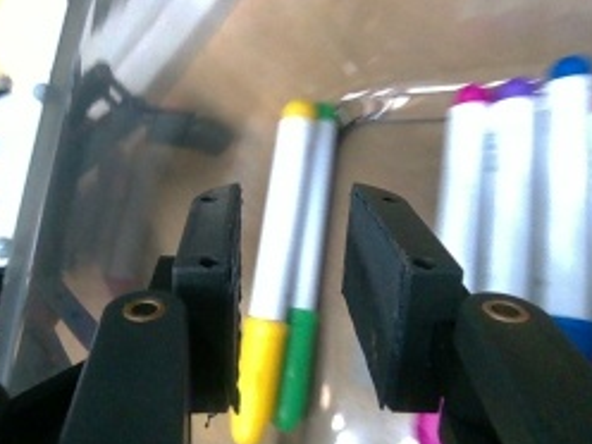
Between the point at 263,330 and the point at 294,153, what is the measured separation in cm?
7.0

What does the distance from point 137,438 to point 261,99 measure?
8.88 inches

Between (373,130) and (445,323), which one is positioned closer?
(445,323)

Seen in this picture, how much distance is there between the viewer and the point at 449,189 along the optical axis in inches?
7.69

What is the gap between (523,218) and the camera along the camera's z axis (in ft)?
0.602

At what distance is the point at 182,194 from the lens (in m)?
0.267

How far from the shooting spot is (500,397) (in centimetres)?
5.9

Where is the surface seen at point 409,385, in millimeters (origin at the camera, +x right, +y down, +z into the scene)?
(16, 24, 79)

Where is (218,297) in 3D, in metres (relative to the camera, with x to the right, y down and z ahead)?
(-0.011, 0.011, 0.074)

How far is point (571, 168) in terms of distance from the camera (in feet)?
0.593

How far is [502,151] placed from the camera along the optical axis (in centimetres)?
19.0

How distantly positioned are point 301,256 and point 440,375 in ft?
0.437

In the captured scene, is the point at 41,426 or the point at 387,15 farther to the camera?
the point at 387,15

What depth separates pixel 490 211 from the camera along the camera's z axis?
0.620 feet

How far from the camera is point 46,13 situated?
336 mm

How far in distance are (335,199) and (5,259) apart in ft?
0.444

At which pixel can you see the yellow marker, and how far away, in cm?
(273,280), 19.9 cm

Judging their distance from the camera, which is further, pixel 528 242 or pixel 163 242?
pixel 163 242
